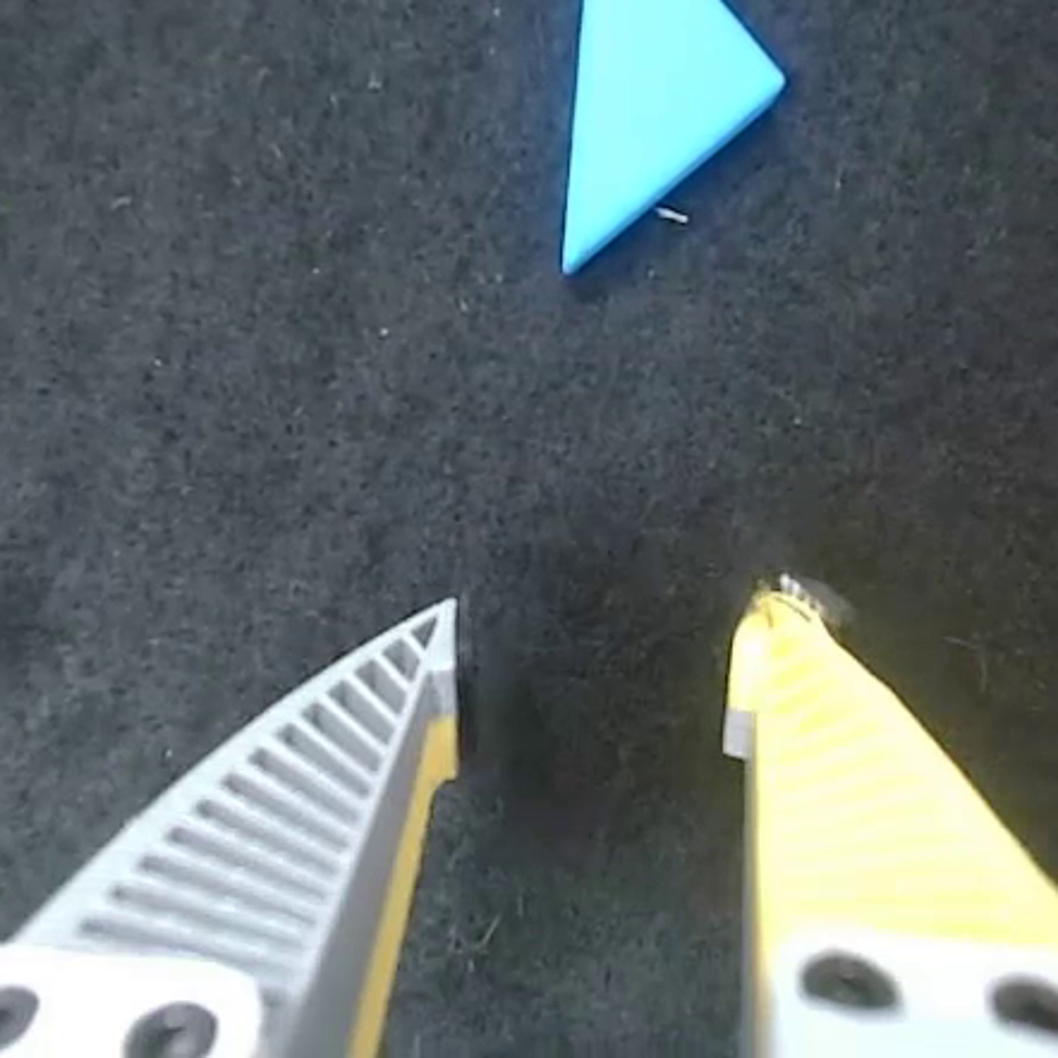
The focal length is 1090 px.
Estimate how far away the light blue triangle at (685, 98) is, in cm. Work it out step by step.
True size ≈ 2.4 cm
Endpoints: (575, 89), (770, 106)
Size in pixels = √((770 − 575)² + (106 − 89)²) = 196 px
Distance from the camera = focal length × true size ÷ size in pixels = 1090 × 2.4 ÷ 196 = 13.3 cm
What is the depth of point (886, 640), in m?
0.140
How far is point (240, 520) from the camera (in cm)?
14.2
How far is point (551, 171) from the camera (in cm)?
14.0
